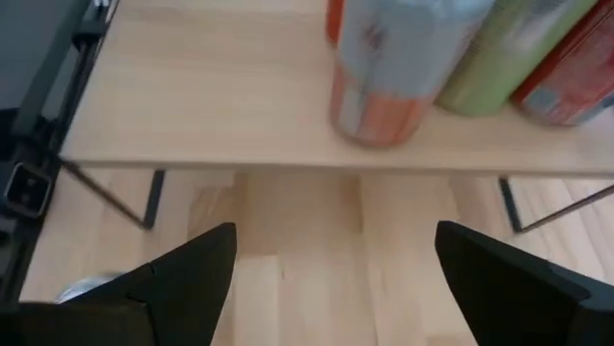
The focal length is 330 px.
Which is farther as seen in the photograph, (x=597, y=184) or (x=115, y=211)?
(x=597, y=184)

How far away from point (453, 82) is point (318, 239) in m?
0.200

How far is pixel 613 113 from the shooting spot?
0.250 meters

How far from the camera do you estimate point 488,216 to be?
0.362 metres

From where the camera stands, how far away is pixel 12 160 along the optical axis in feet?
1.011

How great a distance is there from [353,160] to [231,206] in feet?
0.588

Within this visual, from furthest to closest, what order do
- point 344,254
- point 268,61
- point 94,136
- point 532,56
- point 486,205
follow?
1. point 486,205
2. point 344,254
3. point 268,61
4. point 94,136
5. point 532,56

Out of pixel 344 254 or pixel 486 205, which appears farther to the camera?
pixel 486 205

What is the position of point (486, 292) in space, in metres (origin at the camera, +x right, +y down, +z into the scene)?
(0.045, 0.030, 0.080)

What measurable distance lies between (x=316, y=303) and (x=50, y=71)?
0.278 metres

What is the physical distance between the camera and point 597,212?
371mm

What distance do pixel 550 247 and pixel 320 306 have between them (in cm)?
26.2

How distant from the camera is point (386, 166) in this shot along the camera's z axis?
222 millimetres

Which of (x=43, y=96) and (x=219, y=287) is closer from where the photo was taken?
(x=219, y=287)

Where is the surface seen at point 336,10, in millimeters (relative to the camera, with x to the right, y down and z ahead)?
(21, -116, 231)

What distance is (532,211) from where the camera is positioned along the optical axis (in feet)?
1.205

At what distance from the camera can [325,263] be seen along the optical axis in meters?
0.331

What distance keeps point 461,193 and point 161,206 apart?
33.7 centimetres

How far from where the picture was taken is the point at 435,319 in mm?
313

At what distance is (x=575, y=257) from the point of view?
1.136ft

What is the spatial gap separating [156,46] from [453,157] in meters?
0.241

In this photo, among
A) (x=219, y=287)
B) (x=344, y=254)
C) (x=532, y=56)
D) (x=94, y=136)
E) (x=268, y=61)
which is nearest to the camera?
(x=219, y=287)

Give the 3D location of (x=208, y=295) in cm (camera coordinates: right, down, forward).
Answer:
(-2.6, 3.2, 8.4)
